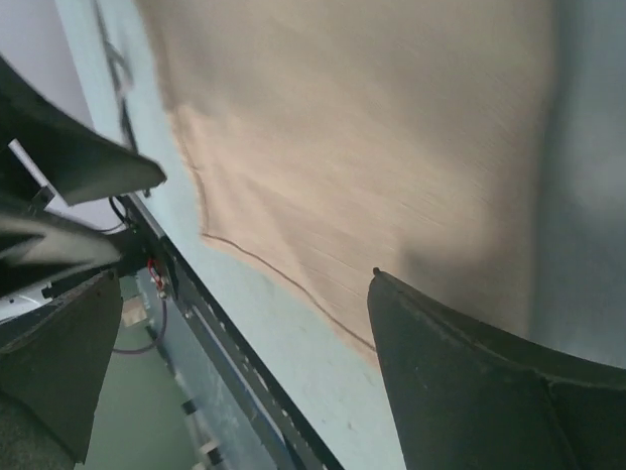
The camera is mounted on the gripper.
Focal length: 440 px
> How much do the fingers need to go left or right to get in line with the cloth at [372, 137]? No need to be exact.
4 cm to the right
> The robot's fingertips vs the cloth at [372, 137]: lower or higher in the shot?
lower
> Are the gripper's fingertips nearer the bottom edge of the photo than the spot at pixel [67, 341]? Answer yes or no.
no
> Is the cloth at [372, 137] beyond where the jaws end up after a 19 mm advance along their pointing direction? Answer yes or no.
yes
